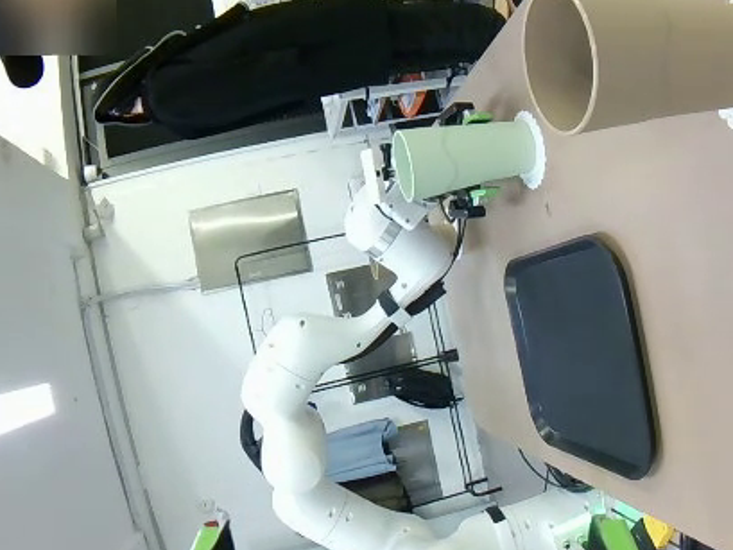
What's the spatial distance between the spot at pixel (x=346, y=52) and the spot at pixel (x=185, y=382) (m)? Answer: 2.79 meters.
What's nearer the camera in this picture, the spot at pixel (x=407, y=0) or the spot at pixel (x=316, y=359)? Answer: The spot at pixel (x=316, y=359).
Which is the more faraway one, the spot at pixel (x=346, y=52) or the spot at pixel (x=142, y=196)? Answer: The spot at pixel (x=142, y=196).
